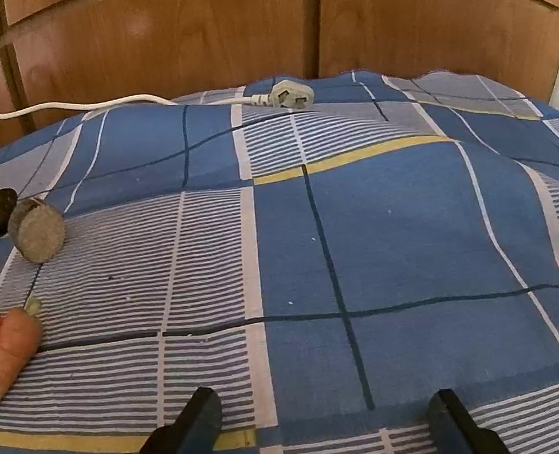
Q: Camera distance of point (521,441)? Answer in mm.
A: 86
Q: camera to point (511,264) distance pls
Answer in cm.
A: 15.8
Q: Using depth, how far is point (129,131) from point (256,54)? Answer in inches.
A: 7.5
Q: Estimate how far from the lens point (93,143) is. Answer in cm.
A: 29.5
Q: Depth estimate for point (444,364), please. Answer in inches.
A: 4.6
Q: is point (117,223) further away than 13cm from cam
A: Yes.
